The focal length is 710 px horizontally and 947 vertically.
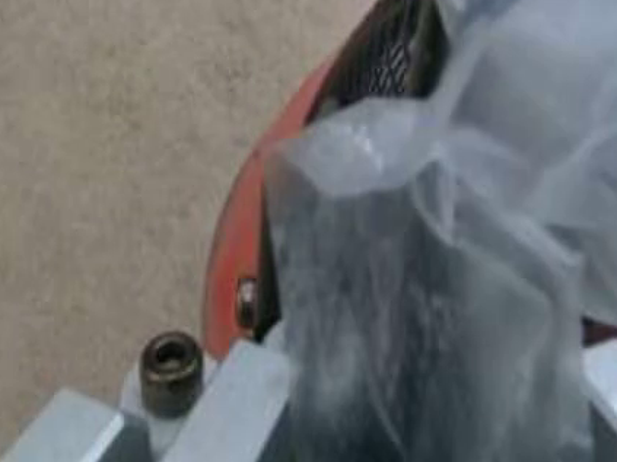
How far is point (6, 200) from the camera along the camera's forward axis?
0.484m

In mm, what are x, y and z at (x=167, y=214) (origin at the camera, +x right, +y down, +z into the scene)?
(-101, -9, 516)

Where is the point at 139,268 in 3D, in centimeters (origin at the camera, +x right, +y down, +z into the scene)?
(-11.7, 1.9, 50.1)

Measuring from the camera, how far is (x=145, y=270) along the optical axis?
50.1 centimetres

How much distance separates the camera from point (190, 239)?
516mm

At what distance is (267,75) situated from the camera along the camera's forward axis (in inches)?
22.40

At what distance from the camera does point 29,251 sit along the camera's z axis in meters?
0.481

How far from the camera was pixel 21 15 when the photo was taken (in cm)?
51.9

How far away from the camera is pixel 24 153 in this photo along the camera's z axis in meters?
0.495

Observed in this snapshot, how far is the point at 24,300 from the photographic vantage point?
472 millimetres

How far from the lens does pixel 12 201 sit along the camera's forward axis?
48.5 cm

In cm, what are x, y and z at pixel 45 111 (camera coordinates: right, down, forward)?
(-18.8, -6.5, 50.7)
